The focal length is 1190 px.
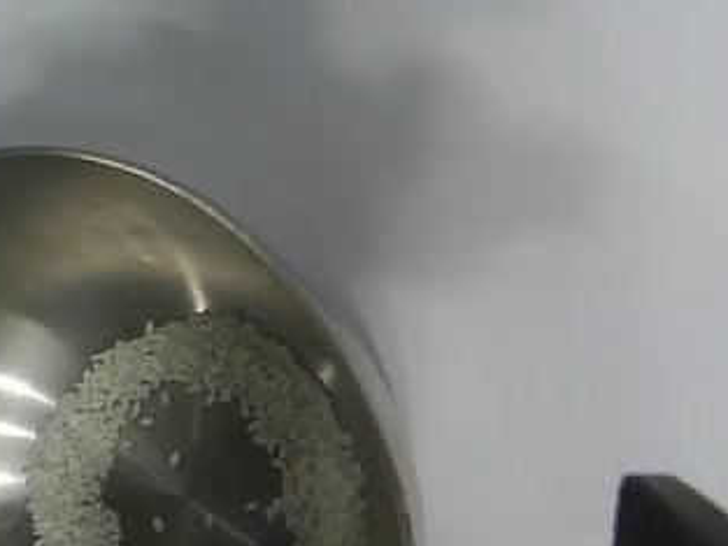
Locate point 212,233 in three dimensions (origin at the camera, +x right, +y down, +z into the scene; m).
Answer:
(-0.043, -0.011, 0.334)

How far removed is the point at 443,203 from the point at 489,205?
0.014 m

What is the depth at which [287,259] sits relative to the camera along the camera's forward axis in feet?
1.219

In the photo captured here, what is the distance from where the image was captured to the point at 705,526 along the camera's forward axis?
10.8 cm

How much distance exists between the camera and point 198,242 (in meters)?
0.348

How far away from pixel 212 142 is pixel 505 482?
0.140m

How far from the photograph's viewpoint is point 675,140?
33.9cm

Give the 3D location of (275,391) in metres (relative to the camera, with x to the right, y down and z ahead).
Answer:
(-0.027, 0.036, 0.362)

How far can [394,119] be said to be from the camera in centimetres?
36.4

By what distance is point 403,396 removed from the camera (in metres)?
0.357

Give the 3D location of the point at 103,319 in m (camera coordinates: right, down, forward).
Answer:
(-0.083, 0.015, 0.374)

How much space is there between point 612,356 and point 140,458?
0.148m

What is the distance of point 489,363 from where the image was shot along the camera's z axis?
35.0 centimetres

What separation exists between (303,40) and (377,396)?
13.7 centimetres

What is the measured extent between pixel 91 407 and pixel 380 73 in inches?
5.51

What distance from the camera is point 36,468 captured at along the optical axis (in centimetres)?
37.4

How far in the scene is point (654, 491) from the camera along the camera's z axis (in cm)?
11.5

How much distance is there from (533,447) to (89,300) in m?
0.143
